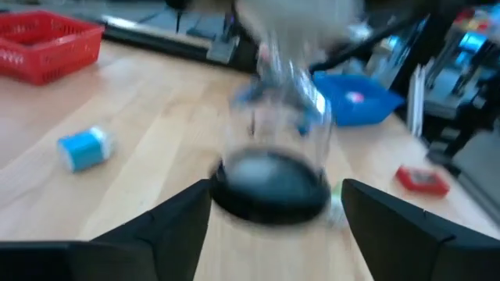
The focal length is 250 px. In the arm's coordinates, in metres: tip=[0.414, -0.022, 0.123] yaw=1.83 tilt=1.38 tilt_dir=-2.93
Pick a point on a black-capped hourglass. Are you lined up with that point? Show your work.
Black-capped hourglass: at (273, 156)
Spot straight below the gripper: below the image
Error right in the image ~ -0.010 m
Error up in the image ~ -0.018 m (as if seen from straight overhead; perspective puts the point's pixel above the landing spot)
Image right, in the arm's axes = (cos(yaw), sin(yaw)) = (cos(1.83), sin(1.83)) = (-0.256, 0.967)
Image up, in the arm's axes = (-sin(yaw), cos(yaw)) = (-0.967, -0.256)
Move = error right * image right + error up * image up = -0.010 * (-0.256, 0.967) + (-0.018) * (-0.967, -0.256) = (0.020, -0.005) m
New position = tip + move = (0.414, -0.022) + (0.020, -0.005) = (0.434, -0.027) m
Length of the move = sqrt(0.020**2 + (-0.005)**2) = 0.021 m
Lined up (within 0.02 m)? 0.021 >= 0.02, so no
